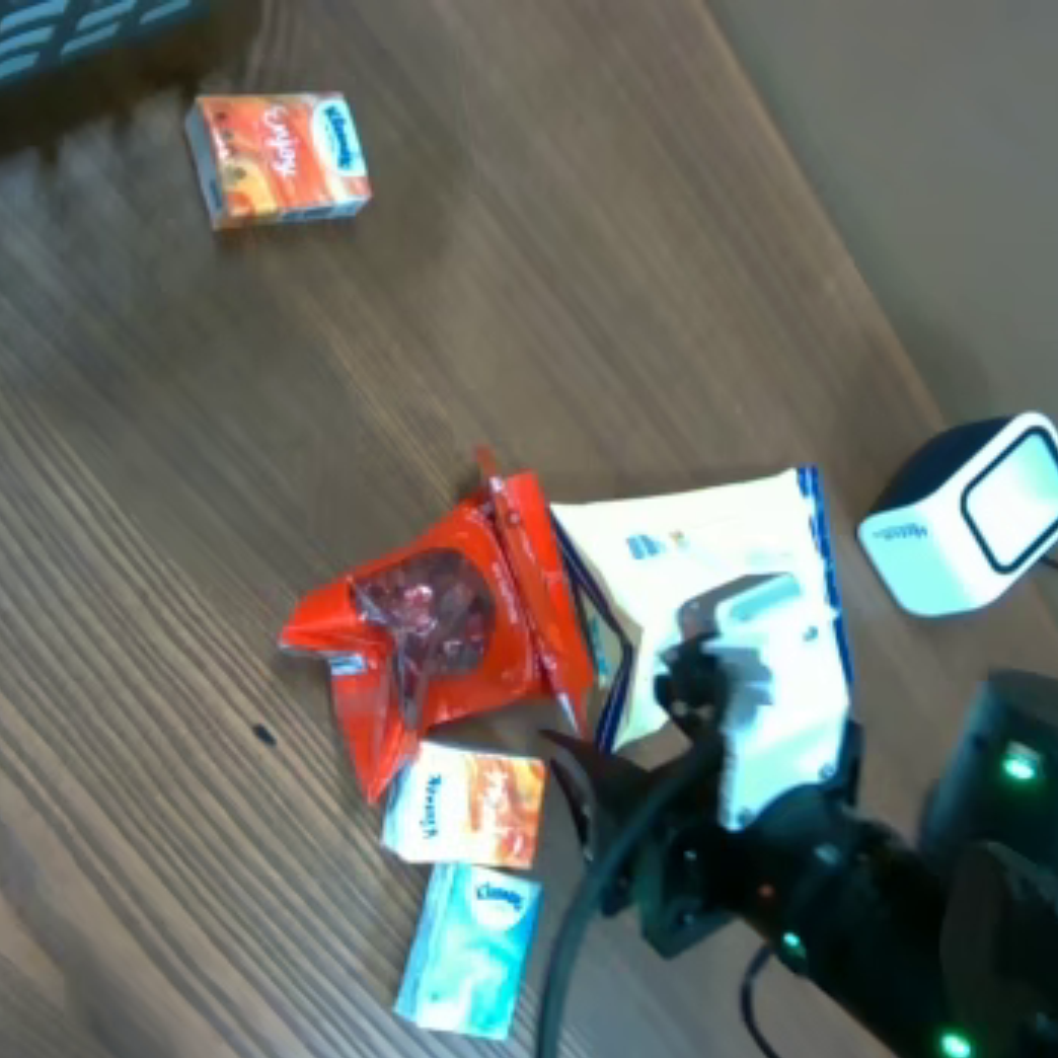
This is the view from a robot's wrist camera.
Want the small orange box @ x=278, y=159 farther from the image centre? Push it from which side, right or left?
right
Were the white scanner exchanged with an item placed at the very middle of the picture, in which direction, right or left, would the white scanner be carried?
left
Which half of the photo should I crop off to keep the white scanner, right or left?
left
